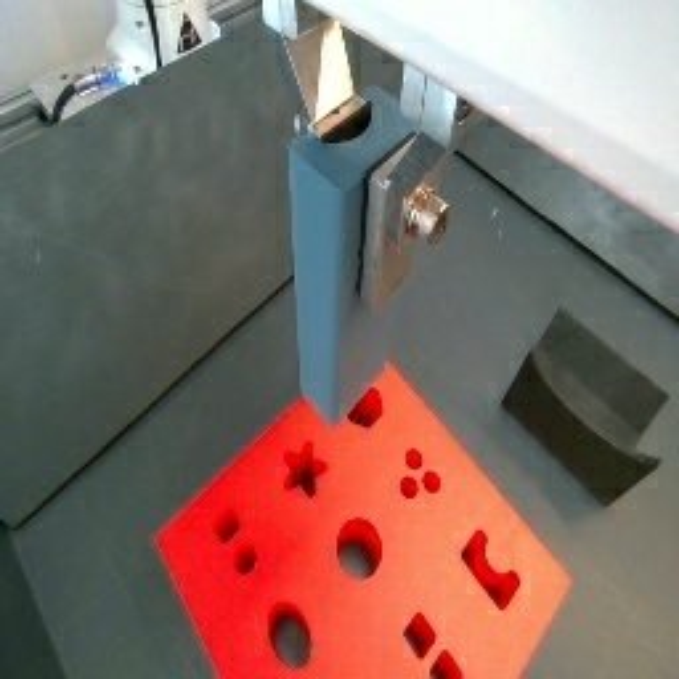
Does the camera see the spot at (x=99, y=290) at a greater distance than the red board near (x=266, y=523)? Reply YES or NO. YES
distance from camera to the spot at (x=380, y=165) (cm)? The camera is 12.2 centimetres from the spot at (x=380, y=165).
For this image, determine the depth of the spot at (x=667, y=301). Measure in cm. Around 49.7 centimetres.
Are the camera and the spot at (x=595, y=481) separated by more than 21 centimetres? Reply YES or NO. YES
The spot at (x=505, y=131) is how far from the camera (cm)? It's about 57.8 centimetres away.
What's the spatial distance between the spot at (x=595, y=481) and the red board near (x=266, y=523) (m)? Just about 0.306 metres.
